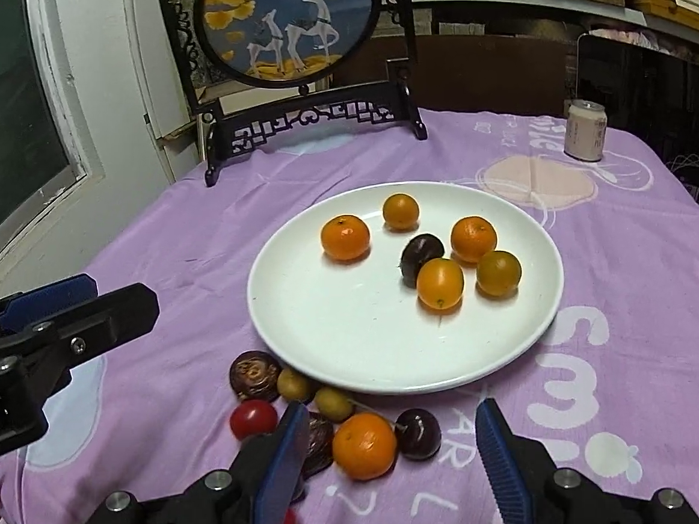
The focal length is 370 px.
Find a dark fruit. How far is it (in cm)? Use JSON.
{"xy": [418, 430], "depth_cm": 20.1}
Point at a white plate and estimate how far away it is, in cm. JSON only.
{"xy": [347, 324], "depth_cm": 28.6}
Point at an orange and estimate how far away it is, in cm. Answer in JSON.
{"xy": [364, 441], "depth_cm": 19.4}
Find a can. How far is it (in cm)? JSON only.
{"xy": [585, 118], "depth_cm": 44.4}
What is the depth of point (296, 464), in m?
0.101
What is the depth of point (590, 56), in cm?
82.0
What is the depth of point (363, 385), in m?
0.212
